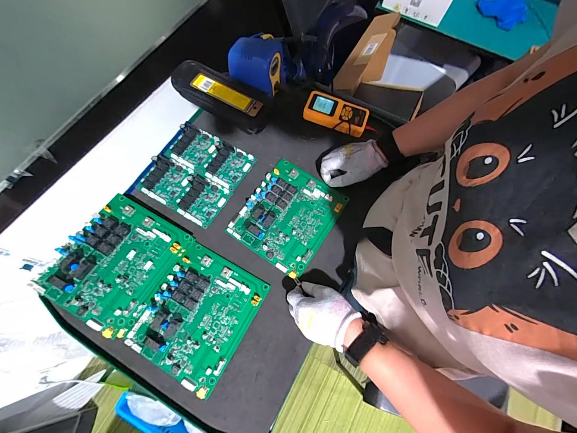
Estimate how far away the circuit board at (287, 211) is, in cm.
50.4
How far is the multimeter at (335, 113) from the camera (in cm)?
58.3
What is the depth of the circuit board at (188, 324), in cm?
44.2
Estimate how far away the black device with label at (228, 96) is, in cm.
57.5
